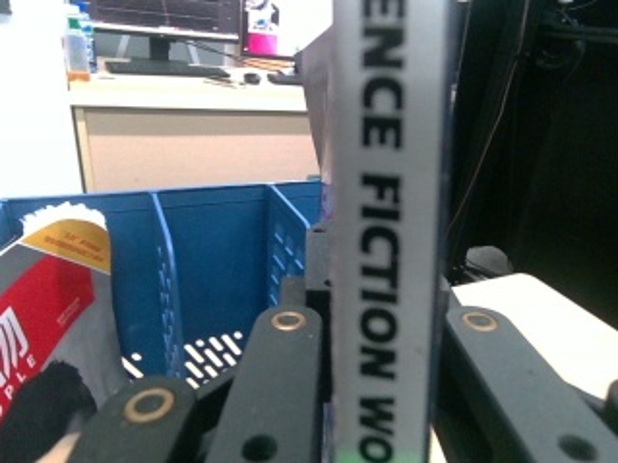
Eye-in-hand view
sensor-to-spot at (564,229) distance: 154.7 centimeters
distance the spot at (564,229) to the spot at (190,291): 161.2 centimeters
real distance the spot at (529,72) to the spot at (239,97): 102.1 centimeters
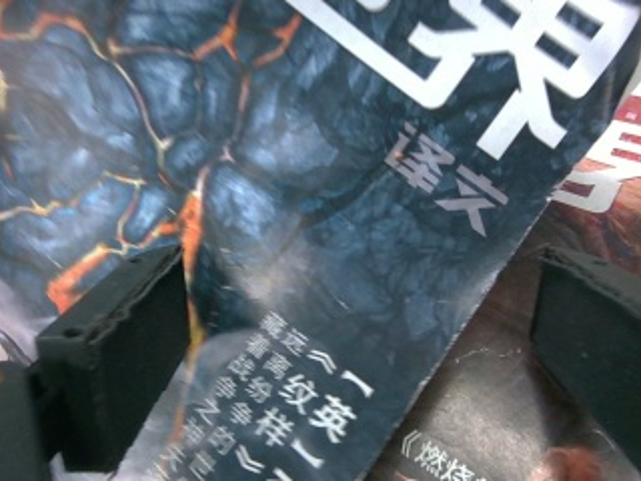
sensor-to-spot at (415,391) distance: 9.4 centimeters
distance the spot at (599,453) to the cover at (301,201): 8.2 centimeters
real distance the spot at (143,263) to the spot at (415,391): 6.3 centimeters
